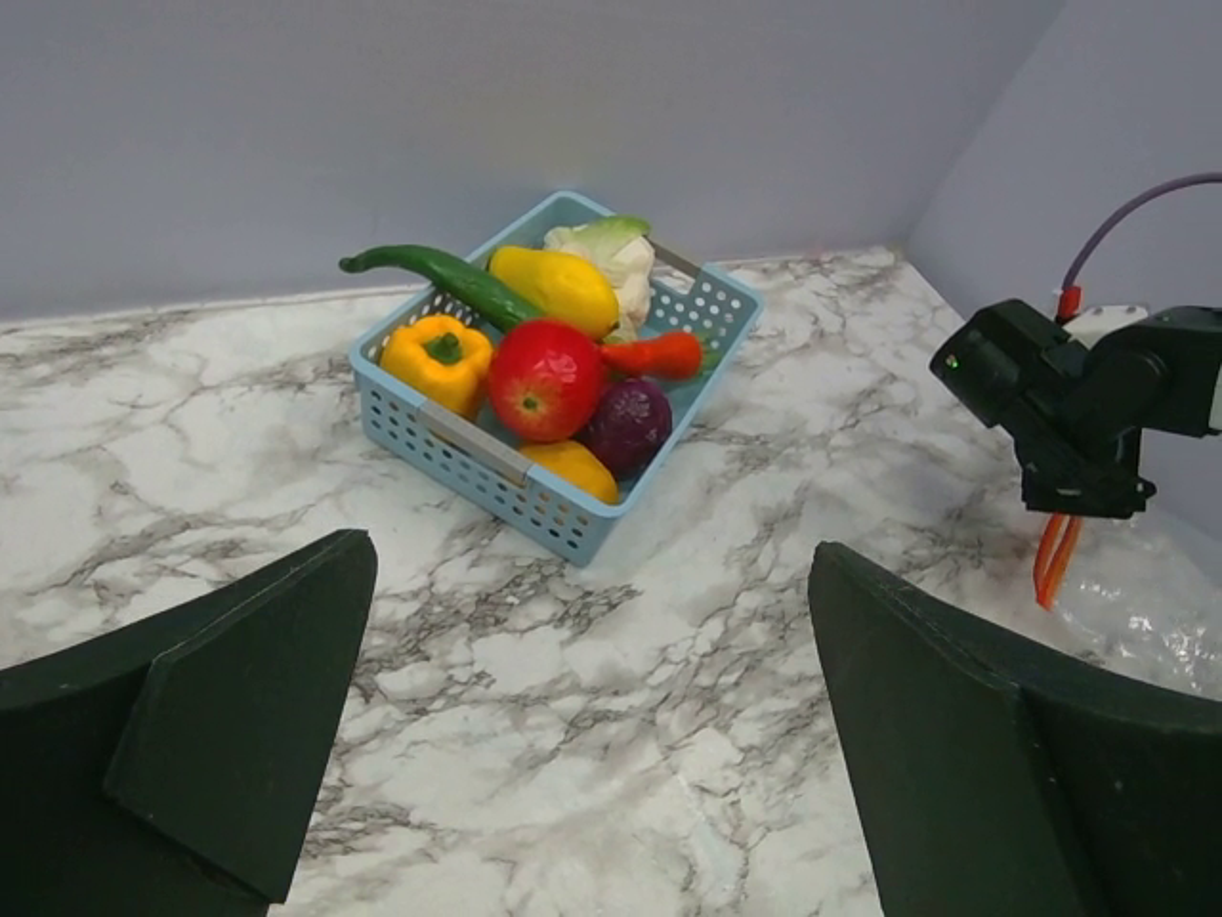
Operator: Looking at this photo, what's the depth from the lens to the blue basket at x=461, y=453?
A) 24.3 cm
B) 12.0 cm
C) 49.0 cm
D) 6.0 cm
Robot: C
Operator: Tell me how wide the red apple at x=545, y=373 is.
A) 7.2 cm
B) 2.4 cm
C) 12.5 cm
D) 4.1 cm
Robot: A
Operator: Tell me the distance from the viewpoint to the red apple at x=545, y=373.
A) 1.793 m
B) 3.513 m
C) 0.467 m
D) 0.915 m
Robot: C
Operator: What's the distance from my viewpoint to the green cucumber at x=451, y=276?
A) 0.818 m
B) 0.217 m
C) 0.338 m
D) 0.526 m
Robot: D
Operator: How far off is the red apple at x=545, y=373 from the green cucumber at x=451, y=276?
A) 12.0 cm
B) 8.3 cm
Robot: A
